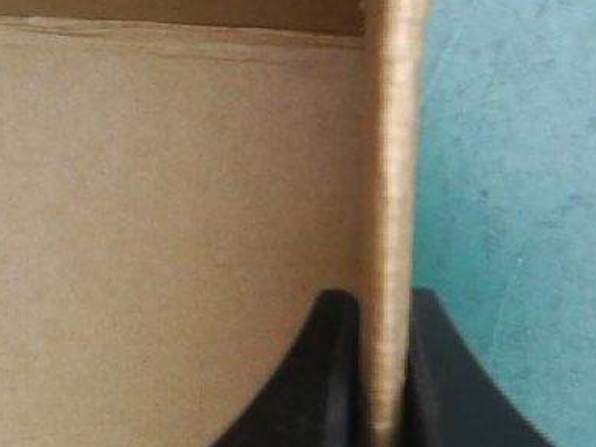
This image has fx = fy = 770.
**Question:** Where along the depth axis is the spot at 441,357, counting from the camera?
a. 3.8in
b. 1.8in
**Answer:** a

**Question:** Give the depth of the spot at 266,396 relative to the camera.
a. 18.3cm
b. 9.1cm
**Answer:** b

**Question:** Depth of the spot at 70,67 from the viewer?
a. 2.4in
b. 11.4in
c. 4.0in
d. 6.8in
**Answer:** d

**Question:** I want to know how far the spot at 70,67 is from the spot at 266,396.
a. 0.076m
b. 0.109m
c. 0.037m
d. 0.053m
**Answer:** b

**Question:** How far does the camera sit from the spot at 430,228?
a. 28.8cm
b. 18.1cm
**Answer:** b

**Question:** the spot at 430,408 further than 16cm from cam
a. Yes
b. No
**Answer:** b

